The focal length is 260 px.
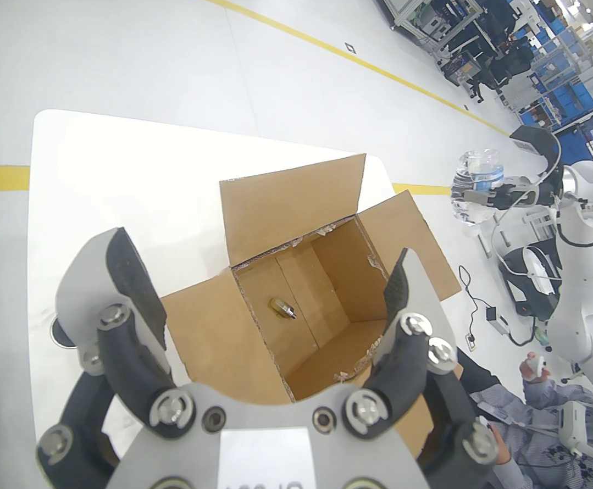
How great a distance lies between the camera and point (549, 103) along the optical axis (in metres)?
5.928

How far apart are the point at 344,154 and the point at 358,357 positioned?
71.4cm

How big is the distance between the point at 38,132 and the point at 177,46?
1.454 metres

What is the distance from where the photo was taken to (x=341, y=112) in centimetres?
223.8

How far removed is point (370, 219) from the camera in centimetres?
55.1

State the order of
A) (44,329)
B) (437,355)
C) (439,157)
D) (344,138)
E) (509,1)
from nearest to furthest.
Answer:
1. (437,355)
2. (44,329)
3. (344,138)
4. (439,157)
5. (509,1)

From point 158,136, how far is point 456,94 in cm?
585.6

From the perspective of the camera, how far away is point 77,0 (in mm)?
1152

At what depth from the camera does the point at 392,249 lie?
0.552m

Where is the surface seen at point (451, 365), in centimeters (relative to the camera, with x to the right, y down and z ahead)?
(4.8, 3.7, 8.3)

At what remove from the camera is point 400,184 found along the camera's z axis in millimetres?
2408

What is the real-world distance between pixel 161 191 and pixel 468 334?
8.091 ft

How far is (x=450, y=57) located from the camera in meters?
4.771

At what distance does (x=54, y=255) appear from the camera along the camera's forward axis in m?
0.366

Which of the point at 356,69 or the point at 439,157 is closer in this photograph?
the point at 356,69

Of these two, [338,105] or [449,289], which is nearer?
[449,289]

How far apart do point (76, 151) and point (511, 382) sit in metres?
3.285

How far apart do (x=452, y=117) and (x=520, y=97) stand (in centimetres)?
365.9

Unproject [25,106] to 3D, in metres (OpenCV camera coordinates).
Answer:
(-1.096, -0.559, 0.898)

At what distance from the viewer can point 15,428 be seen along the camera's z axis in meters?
0.615

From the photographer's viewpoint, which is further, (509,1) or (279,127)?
(509,1)

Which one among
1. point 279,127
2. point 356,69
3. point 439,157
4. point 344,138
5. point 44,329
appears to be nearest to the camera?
point 44,329

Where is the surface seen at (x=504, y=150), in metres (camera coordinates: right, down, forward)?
(4.269, -1.921, 5.422)
